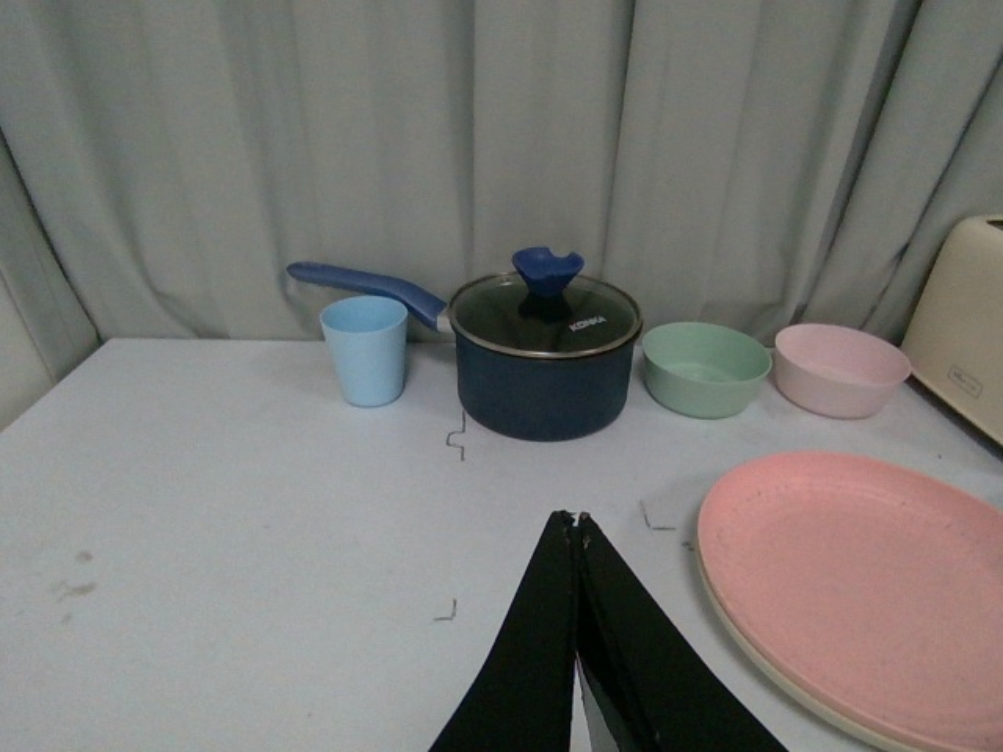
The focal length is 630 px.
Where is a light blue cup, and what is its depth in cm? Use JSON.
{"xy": [367, 375], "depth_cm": 55.6}
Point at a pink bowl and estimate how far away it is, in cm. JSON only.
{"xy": [840, 387], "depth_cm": 55.2}
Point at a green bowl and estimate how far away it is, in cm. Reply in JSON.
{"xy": [706, 368], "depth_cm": 63.5}
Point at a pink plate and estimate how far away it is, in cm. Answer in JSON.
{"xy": [854, 567], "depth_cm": 40.9}
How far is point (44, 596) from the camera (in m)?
0.394
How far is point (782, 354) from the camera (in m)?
0.590
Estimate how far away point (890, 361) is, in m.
0.601
